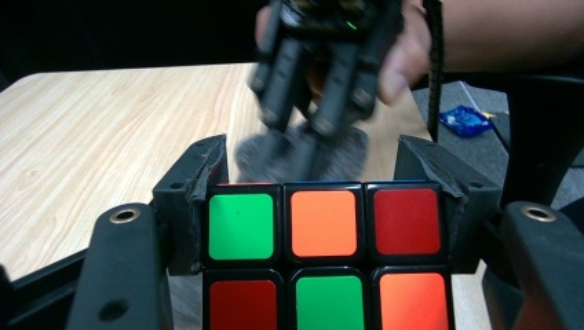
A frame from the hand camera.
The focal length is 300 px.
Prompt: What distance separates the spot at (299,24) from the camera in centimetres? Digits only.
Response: 15.7

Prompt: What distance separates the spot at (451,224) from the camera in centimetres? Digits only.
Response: 7.6

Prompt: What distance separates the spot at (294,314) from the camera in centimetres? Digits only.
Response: 7.2

